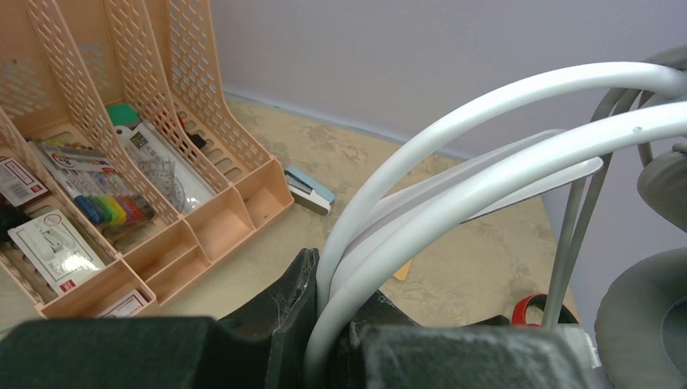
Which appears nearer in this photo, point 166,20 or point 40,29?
point 40,29

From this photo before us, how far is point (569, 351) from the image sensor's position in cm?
3.3

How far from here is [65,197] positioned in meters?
0.397

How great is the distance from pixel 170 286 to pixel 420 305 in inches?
15.79

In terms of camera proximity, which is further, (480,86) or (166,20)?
(480,86)

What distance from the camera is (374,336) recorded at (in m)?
0.039

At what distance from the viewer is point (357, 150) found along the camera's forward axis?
73.2 cm

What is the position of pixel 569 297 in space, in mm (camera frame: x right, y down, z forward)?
(490, 222, 766)

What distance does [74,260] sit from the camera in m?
0.413

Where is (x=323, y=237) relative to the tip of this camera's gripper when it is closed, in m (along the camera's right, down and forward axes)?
(-0.036, 0.043, 0.456)

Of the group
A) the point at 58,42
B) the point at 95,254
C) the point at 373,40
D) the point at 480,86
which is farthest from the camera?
the point at 480,86

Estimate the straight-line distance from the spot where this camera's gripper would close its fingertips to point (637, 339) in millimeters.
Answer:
141

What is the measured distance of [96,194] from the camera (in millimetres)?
437

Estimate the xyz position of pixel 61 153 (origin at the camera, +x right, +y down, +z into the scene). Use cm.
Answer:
(-36.4, -5.6, 43.5)

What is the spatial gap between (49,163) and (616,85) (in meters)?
0.541

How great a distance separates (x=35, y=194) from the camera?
1.471 feet

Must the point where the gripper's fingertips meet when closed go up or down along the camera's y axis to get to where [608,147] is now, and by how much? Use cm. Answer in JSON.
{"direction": "up", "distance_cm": 3.5}

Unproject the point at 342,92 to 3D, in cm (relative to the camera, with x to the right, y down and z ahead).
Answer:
(-1.3, -20.8, 69.0)

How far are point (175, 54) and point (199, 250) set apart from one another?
31.6 cm

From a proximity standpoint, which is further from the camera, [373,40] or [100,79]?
[373,40]

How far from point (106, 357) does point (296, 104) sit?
0.724m

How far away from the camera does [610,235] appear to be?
74.1 centimetres

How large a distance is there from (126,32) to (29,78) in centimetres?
13.3

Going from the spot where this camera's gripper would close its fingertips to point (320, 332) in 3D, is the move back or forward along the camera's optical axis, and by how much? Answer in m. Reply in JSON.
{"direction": "back", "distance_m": 0.061}

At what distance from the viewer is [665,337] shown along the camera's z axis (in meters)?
0.148

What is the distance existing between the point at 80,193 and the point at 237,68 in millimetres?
348

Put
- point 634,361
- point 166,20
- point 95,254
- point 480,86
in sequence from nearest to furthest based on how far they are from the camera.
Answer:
1. point 634,361
2. point 95,254
3. point 166,20
4. point 480,86
